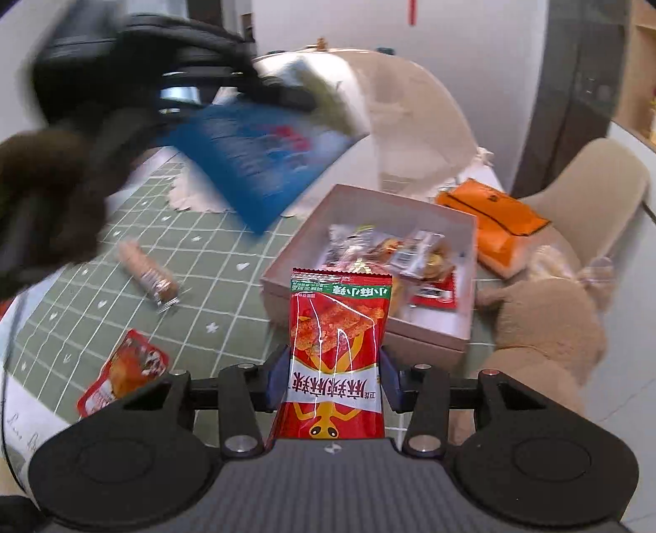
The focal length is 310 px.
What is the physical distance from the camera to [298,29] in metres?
1.526

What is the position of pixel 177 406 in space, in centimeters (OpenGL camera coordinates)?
(-3.8, -3.5, -6.6)

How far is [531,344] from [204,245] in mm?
426

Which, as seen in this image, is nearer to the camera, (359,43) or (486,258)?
(486,258)

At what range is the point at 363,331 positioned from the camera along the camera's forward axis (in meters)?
0.136

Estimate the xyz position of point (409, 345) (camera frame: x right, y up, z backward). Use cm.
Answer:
(7.2, -6.9, -26.1)

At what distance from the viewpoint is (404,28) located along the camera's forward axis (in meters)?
1.403

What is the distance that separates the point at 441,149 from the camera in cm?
58.8

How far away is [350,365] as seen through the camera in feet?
0.418

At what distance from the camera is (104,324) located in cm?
33.0

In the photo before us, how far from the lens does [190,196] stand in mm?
533

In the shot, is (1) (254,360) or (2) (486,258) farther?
(2) (486,258)

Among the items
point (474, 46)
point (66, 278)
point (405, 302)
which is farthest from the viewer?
point (474, 46)

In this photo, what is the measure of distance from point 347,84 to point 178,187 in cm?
38.1

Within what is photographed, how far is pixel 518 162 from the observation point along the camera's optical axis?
69.85 inches

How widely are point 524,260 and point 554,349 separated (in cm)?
17.0

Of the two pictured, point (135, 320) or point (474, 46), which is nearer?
point (135, 320)

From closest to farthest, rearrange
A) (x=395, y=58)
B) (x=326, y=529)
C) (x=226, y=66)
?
(x=326, y=529) → (x=226, y=66) → (x=395, y=58)

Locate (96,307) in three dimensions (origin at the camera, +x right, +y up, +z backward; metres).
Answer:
(-0.330, -0.055, -0.352)

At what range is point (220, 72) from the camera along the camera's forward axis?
0.476ft

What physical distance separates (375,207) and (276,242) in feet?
0.475

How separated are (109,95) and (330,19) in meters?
1.938

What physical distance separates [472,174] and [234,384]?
26.00 inches
